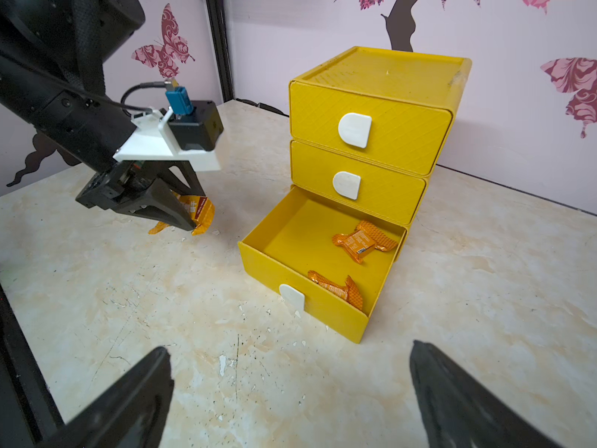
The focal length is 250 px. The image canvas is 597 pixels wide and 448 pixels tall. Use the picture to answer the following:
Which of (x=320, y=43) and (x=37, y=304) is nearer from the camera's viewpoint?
(x=37, y=304)

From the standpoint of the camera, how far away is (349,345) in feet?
1.04

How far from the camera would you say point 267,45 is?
75.4 cm

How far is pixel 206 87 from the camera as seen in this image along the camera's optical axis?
0.85m

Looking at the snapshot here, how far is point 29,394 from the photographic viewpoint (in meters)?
0.28

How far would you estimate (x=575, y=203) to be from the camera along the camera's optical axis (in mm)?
517

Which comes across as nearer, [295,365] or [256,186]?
[295,365]

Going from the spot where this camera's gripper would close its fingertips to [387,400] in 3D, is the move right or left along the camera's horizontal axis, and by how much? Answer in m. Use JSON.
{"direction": "right", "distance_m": 0.097}

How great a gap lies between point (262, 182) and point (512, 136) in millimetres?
531

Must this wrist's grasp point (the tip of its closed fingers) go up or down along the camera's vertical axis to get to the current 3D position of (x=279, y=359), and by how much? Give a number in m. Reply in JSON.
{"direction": "down", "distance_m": 0.103}

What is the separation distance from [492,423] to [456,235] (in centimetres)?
44.0

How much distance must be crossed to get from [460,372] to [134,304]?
0.39 meters

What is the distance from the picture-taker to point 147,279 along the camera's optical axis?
0.37 m

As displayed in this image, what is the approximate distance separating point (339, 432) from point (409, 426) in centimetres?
7.2

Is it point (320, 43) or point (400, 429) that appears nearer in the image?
point (400, 429)

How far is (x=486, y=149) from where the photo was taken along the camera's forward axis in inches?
22.12

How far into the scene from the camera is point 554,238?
17.17 inches

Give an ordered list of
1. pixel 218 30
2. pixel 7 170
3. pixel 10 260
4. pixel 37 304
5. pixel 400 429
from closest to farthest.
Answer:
pixel 400 429 < pixel 37 304 < pixel 10 260 < pixel 7 170 < pixel 218 30

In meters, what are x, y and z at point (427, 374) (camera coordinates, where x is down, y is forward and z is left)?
(0.048, 0.088, -0.044)

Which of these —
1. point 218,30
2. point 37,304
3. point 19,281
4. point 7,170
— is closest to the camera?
point 37,304

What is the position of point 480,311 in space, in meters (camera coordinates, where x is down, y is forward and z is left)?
(0.110, 0.347, -0.245)

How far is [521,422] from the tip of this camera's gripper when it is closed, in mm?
65

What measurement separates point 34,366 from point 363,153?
0.46 metres

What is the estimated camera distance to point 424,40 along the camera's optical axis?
531 mm

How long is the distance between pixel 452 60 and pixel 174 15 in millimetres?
740

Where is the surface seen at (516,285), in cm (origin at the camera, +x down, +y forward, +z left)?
(8.2, 37.4, -31.6)

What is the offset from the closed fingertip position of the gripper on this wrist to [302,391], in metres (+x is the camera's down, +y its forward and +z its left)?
(0.124, 0.185, -0.005)
